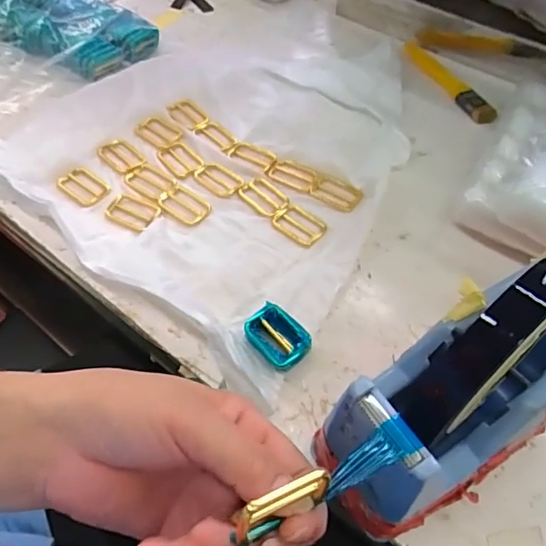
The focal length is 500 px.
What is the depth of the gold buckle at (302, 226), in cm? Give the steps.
Edge pixels: (276, 211), (319, 239)
Actual size across the line of sight ≈ 4.4 cm
Size in pixels = √((319 − 276)² + (239 − 211)²) = 51 px
Depth = focal length × actual size ÷ size in pixels = 500 × 4.4 ÷ 51 = 43.1 cm
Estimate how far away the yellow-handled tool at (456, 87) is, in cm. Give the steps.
Edge pixels: (405, 42), (491, 122)
Actual size across the line of sight ≈ 12.9 cm
Size in pixels = √((491 − 405)² + (122 − 42)²) = 117 px
Depth = focal length × actual size ÷ size in pixels = 500 × 12.9 ÷ 117 = 55.1 cm
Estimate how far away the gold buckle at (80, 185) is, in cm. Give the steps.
Edge pixels: (65, 174), (101, 200)
Actual size across the line of sight ≈ 4.0 cm
Size in pixels = √((101 − 65)² + (200 − 174)²) = 44 px
Depth = focal length × actual size ÷ size in pixels = 500 × 4.0 ÷ 44 = 45.5 cm
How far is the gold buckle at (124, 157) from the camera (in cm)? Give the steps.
Edge pixels: (106, 143), (133, 170)
Actual size across the line of sight ≈ 3.7 cm
Size in pixels = √((133 − 106)² + (170 − 143)²) = 38 px
Depth = focal length × actual size ÷ size in pixels = 500 × 3.7 ÷ 38 = 48.7 cm
